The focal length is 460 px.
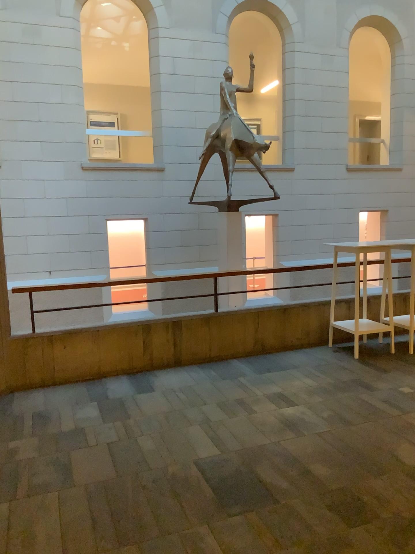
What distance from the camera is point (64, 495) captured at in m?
2.56

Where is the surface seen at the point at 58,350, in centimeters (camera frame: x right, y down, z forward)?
(-140, 75, 432)

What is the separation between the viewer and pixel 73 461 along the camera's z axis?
2920 mm

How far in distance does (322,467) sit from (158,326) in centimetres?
237

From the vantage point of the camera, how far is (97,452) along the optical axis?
3.02 metres

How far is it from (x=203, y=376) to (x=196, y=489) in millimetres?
1844

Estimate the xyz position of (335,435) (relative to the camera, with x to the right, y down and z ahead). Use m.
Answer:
(0.88, 1.13, 3.16)

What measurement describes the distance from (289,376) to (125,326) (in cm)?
167

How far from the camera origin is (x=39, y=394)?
406 centimetres

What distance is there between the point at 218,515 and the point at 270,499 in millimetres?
307

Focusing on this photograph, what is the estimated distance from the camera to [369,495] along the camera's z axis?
8.14 ft

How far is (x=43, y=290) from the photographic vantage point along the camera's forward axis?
428 centimetres

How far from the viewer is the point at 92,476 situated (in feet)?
9.00

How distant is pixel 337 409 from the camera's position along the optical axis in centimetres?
357

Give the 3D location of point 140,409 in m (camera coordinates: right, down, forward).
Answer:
(-0.53, 1.10, 3.67)

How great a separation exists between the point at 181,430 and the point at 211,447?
33 cm

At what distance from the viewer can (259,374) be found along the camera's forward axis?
4.40 meters
